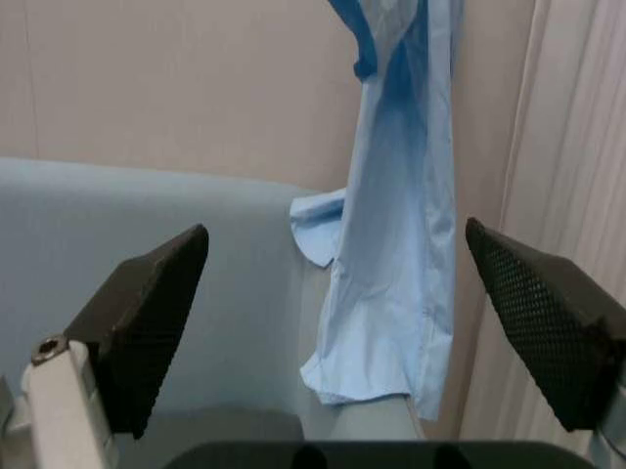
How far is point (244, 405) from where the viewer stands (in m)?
0.718

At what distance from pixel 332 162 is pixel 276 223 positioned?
0.525 feet

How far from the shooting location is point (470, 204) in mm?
809

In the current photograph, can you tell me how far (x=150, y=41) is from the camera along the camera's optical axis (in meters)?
0.614

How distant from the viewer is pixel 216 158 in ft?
2.182

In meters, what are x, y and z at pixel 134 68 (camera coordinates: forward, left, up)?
(0.617, 0.344, 0.249)

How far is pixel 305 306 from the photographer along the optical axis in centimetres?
69.7

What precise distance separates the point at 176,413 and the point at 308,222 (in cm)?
42.6

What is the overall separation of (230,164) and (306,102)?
0.625 ft

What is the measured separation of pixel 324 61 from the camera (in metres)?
0.671

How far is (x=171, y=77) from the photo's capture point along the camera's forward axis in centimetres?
63.0

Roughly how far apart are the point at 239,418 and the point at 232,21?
2.058ft

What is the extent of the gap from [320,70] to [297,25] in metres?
0.081

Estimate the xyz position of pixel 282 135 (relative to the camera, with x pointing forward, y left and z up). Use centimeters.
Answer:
(68.0, 6.0, 16.5)

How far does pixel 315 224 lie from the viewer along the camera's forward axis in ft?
2.229

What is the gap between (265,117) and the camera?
0.669 metres

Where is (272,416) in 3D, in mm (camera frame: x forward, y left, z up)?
(713, 85, -301)

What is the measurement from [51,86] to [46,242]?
0.225 meters
